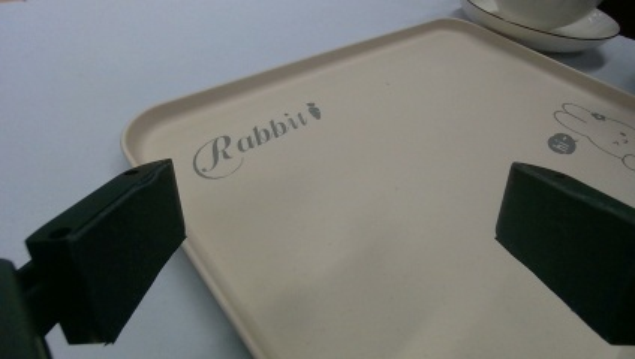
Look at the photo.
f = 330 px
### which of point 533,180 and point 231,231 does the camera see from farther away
It would be point 231,231.

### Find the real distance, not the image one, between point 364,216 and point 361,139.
Roughly 6.5 cm.

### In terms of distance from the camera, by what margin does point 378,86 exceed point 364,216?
My estimate is 9.2 cm.

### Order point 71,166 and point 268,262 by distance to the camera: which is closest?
Closer: point 268,262

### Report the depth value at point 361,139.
About 22.4 cm.

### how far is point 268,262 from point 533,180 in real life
About 11.5 cm, straight-line.

